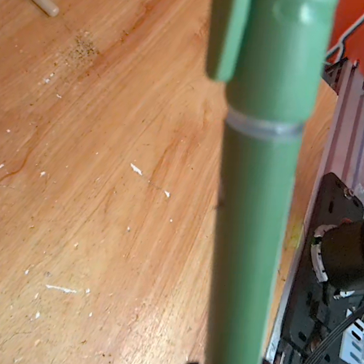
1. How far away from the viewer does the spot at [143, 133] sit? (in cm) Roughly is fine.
36 centimetres
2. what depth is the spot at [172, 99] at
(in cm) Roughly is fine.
39 centimetres
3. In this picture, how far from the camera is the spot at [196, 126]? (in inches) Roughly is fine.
16 inches
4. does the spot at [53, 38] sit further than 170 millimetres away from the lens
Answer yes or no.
Yes
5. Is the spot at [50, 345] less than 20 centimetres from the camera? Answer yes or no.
No
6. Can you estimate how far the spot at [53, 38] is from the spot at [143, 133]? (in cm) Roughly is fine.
10 centimetres
